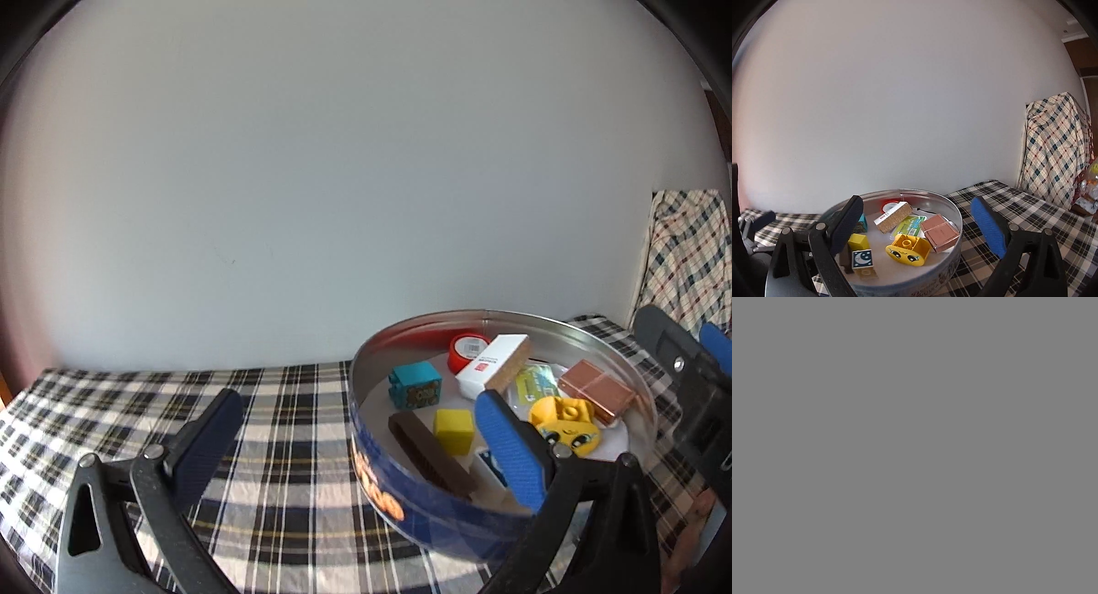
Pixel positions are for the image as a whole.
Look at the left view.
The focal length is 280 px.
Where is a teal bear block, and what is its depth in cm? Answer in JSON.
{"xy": [415, 384], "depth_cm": 23.3}
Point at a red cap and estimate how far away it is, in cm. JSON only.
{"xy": [467, 350], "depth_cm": 28.8}
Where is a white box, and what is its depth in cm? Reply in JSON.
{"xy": [494, 361], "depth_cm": 23.6}
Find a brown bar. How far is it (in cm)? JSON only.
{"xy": [430, 451], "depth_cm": 16.9}
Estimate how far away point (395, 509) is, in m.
0.13
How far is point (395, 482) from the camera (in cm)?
11.9
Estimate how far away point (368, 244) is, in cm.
32.2
